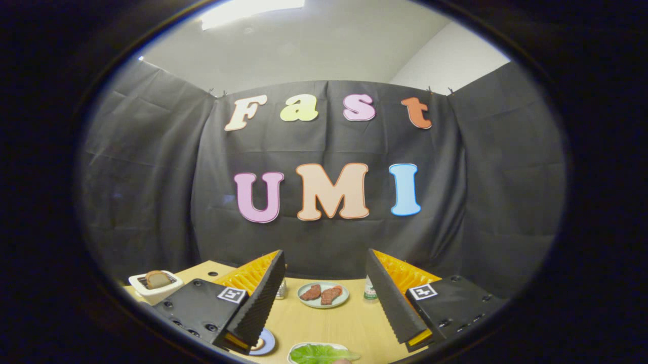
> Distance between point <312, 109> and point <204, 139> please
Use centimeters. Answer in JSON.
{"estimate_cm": 73.8}
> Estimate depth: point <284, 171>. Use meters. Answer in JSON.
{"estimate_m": 0.799}
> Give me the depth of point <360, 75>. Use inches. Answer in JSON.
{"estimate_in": 59.4}
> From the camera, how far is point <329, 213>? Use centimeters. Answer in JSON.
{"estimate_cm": 78.1}
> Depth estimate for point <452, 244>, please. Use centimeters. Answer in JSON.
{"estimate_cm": 74.0}
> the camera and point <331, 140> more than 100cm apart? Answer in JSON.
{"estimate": false}
